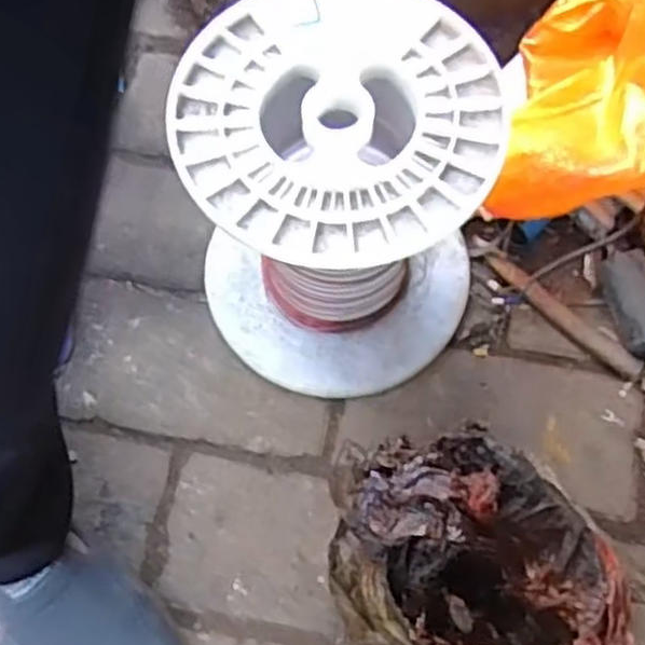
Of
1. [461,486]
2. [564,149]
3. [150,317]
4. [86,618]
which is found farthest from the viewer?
[150,317]

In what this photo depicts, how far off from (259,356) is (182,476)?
0.112 metres

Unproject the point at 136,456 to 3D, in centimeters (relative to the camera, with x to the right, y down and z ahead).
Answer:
(-14.8, 10.7, 65.6)

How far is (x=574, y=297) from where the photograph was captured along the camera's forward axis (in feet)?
2.278

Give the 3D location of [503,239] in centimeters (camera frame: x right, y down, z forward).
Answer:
(15.2, -7.0, 69.8)

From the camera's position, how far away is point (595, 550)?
466mm

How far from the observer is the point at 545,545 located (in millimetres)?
480

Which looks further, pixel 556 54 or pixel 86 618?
pixel 556 54

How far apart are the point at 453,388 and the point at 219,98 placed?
0.999 ft

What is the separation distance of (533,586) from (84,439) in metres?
0.366

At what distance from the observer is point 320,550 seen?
0.620 meters

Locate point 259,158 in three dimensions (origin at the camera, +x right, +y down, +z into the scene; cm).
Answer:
(-3.7, -9.7, 48.9)

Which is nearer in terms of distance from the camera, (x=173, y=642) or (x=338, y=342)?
(x=173, y=642)

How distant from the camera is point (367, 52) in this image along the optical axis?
0.513 m

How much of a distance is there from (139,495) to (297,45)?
355mm

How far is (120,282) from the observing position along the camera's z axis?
71.3 cm

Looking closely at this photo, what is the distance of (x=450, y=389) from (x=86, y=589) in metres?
0.313

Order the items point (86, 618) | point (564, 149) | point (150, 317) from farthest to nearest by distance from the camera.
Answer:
1. point (150, 317)
2. point (564, 149)
3. point (86, 618)

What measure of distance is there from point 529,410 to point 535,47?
29.2cm

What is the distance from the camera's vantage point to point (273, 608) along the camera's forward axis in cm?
60.8

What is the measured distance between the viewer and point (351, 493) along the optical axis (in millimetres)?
483

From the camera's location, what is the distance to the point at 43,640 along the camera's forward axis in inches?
21.68

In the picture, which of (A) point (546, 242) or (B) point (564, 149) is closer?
(B) point (564, 149)
